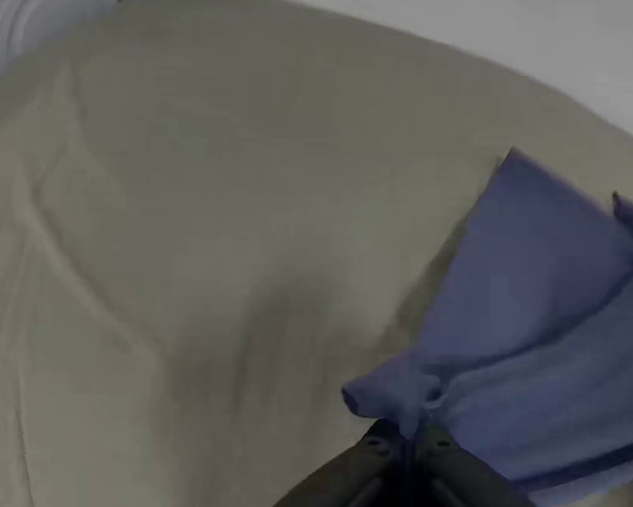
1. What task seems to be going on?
Handling or folding blue fabric
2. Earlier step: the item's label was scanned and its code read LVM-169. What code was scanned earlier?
The code scanned earlier was LVM-169.
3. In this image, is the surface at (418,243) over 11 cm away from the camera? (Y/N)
Y.
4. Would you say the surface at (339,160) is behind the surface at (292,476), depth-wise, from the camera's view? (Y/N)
Y.
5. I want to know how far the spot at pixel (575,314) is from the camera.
19.7 cm.
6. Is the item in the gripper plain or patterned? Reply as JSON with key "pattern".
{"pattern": "plain"}
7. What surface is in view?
A beige, slightly wrinkled cloth-like surface
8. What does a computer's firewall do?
Filters network traffic
